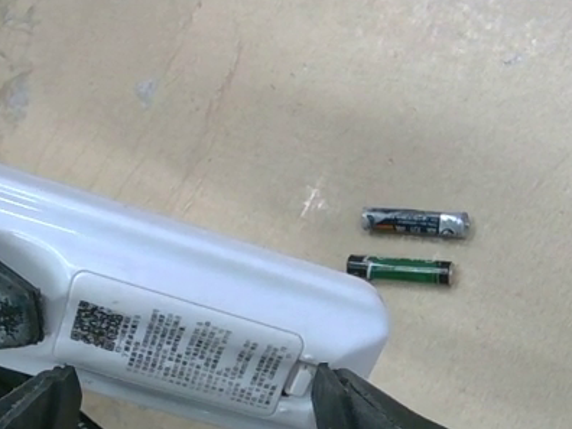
Operator: How far from the camera would you say pixel 200,348 is? Measure in cm. Tell me briefly.
Robot: The image puts pixel 200,348 at a depth of 14.2 cm.
Operator: What depth does the camera see pixel 364,143 at? Measure in cm. Answer in a sentence.
Robot: The estimated depth of pixel 364,143 from the camera is 29.0 cm.
Operator: Where along the depth axis is pixel 135,425, counting from the camera? Measure in cm. Tell me briefly.
Robot: The camera sees pixel 135,425 at a depth of 31.8 cm.
Operator: Which sits in front relative to the camera, pixel 267,41 or pixel 387,363? Answer in a sentence.
Robot: For pixel 267,41 versus pixel 387,363, closer to the camera is pixel 387,363.
Operator: Camera-to-pixel 397,328 range? Measure in cm. Tell me briefly.
Robot: The z-distance from the camera to pixel 397,328 is 26.9 cm.
Operator: quick q: pixel 3,233 under 28 cm from the cam? True or false?
Robot: true
